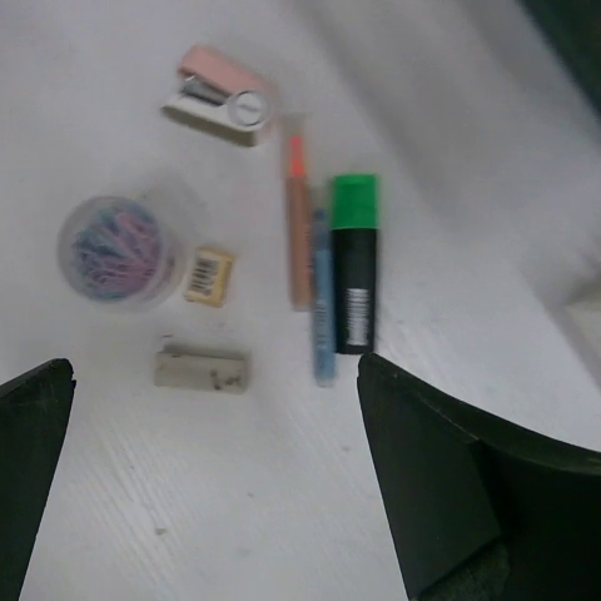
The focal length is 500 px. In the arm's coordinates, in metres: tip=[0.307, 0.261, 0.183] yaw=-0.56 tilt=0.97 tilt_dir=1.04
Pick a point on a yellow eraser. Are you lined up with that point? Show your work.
Yellow eraser: pixel (208, 277)
Where the gripper would land if it went straight down: (237, 361)
Error right in the picture: about -0.016 m
Error up in the picture: about 0.050 m
Picture right, in the arm's axes = (cos(yaw), sin(yaw)) = (cos(-0.56), sin(-0.56)) = (0.847, -0.531)
Picture up, in the arm's axes = (-sin(yaw), cos(yaw)) = (0.531, 0.847)
Move = error right * picture right + error up * picture up = -0.016 * (0.847, -0.531) + 0.050 * (0.531, 0.847) = (0.013, 0.051) m
Target = tip + move = (0.307, 0.261) + (0.013, 0.051) = (0.320, 0.312) m
Distance to move = sqrt(0.013^2 + 0.051^2) = 0.053 m
Lined up (within 0.02 m)? 0.053 >= 0.02, so no
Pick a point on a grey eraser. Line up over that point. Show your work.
Grey eraser: pixel (200, 367)
Where the gripper would land if it went straight down: (237, 361)
Error right in the picture: about -0.022 m
Error up in the picture: about -0.003 m
Picture right, in the arm's axes = (cos(yaw), sin(yaw)) = (cos(-0.56), sin(-0.56)) = (0.847, -0.531)
Picture up, in the arm's axes = (-sin(yaw), cos(yaw)) = (0.531, 0.847)
Move = error right * picture right + error up * picture up = -0.022 * (0.847, -0.531) + (-0.003) * (0.531, 0.847) = (-0.020, 0.009) m
Target = tip + move = (0.307, 0.261) + (-0.020, 0.009) = (0.287, 0.270) m
Distance to move = sqrt((-0.020)^2 + 0.009^2) = 0.022 m
Lined up already (within 0.02 m)? 0.022 >= 0.02, so no
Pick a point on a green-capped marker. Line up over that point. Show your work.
Green-capped marker: pixel (354, 269)
Where the gripper would land if it went straight down: (237, 361)
Error right in the picture: about 0.068 m
Error up in the picture: about 0.051 m
Picture right, in the arm's axes = (cos(yaw), sin(yaw)) = (cos(-0.56), sin(-0.56)) = (0.847, -0.531)
Picture up, in the arm's axes = (-sin(yaw), cos(yaw)) = (0.531, 0.847)
Move = error right * picture right + error up * picture up = 0.068 * (0.847, -0.531) + 0.051 * (0.531, 0.847) = (0.085, 0.007) m
Target = tip + move = (0.307, 0.261) + (0.085, 0.007) = (0.392, 0.268) m
Distance to move = sqrt(0.085^2 + 0.007^2) = 0.085 m
Lined up already (within 0.02 m)? 0.085 >= 0.02, so no
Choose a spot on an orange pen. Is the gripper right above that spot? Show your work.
Orange pen: pixel (298, 218)
Where the gripper would land if it went straight down: (237, 361)
Error right in the picture: about 0.038 m
Error up in the picture: about 0.084 m
Picture right, in the arm's axes = (cos(yaw), sin(yaw)) = (cos(-0.56), sin(-0.56)) = (0.847, -0.531)
Picture up, in the arm's axes = (-sin(yaw), cos(yaw)) = (0.531, 0.847)
Move = error right * picture right + error up * picture up = 0.038 * (0.847, -0.531) + 0.084 * (0.531, 0.847) = (0.077, 0.051) m
Target = tip + move = (0.307, 0.261) + (0.077, 0.051) = (0.384, 0.312) m
Distance to move = sqrt(0.077^2 + 0.051^2) = 0.092 m
Lined up (within 0.02 m)? 0.092 >= 0.02, so no
